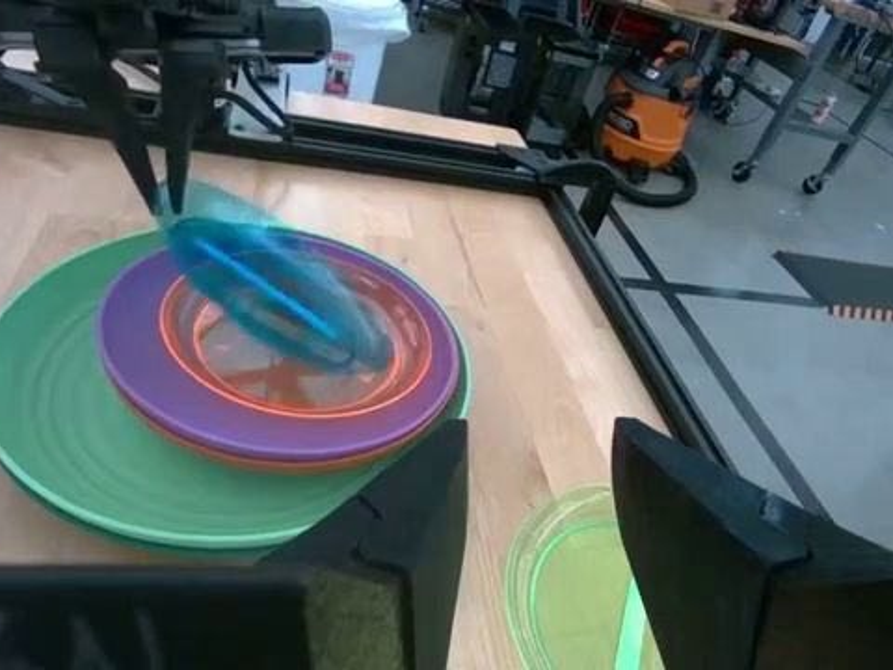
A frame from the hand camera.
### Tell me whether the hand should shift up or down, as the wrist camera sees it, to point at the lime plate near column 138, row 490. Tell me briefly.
In the picture, down.

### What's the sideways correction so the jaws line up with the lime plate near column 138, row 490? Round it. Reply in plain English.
Roughly 7 inches to the left for the lime plate near column 138, row 490.

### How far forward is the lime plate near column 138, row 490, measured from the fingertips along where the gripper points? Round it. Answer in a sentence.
It's 6 inches.

